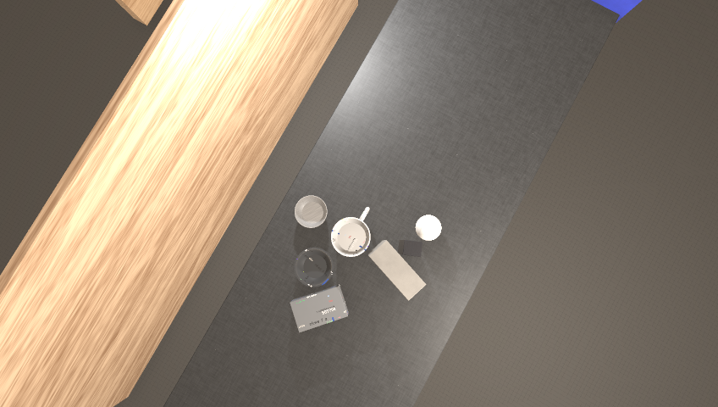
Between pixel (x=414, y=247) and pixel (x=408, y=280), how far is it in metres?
0.084

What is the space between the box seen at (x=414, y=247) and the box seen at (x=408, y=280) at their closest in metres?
0.007

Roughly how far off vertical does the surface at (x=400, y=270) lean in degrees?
90

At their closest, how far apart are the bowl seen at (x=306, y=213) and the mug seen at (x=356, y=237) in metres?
0.036

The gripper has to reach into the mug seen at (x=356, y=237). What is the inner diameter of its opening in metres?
0.091

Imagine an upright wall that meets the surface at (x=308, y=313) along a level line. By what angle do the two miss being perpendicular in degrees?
0

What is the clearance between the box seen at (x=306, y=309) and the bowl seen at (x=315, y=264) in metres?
0.014

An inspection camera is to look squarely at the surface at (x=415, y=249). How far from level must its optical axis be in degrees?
90

